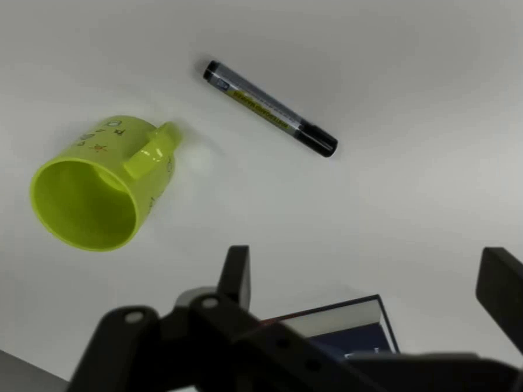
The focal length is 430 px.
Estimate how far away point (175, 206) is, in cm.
43.7
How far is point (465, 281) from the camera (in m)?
0.462
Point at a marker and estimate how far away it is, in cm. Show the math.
Position in the image: (270, 109)
Endpoints: (206, 67), (334, 152)
Size in pixels = sqrt((334 - 206)^2 + (152 - 67)^2) = 154 px
Real size ≈ 12.8 cm
Depth = focal length * real size / size in pixels = 430 * 12.8 / 154 = 35.7 cm
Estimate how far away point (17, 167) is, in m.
0.429
